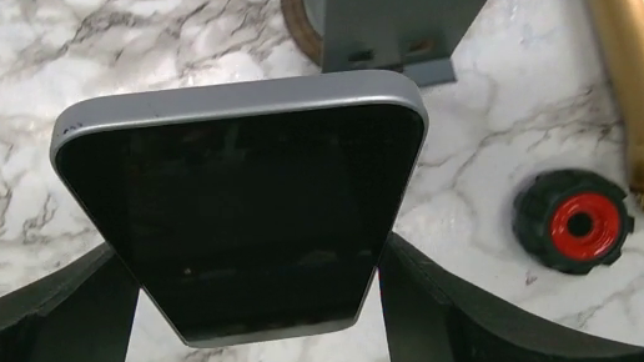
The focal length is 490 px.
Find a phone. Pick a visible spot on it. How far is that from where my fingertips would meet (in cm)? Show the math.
Where the fingertips would meet: pixel (260, 243), depth ≈ 14.9 cm
Phone: pixel (246, 197), depth ≈ 10.6 cm
Forward = object depth - fingertip depth = 10.6 - 14.9 = -4.3 cm
Right of the fingertips ≈ -0.1 cm
Down from the fingertips ≈ -1.5 cm
Straight-line distance = √(forward² + right² + down²) = √((-4.3)² + (-0.1)² + (-1.5)²) = 4.6 cm
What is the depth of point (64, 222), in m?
0.29
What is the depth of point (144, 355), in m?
0.30
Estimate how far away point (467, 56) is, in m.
0.28
